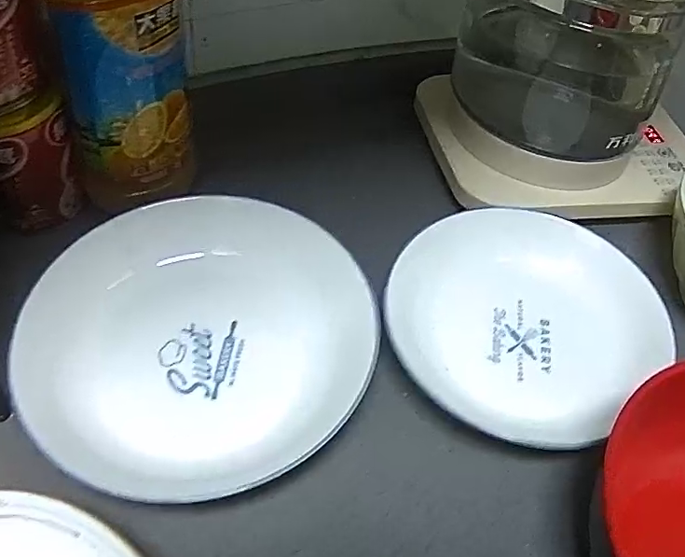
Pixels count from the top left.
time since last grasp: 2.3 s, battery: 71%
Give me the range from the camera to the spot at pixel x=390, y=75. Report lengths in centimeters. 55.2
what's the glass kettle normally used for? it's normally used for heating water.
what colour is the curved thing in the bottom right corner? it's bright red.
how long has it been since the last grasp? it's been 2.3 s since the last grasp.
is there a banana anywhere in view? no, no banana here
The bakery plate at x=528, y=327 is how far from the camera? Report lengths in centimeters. 41.3
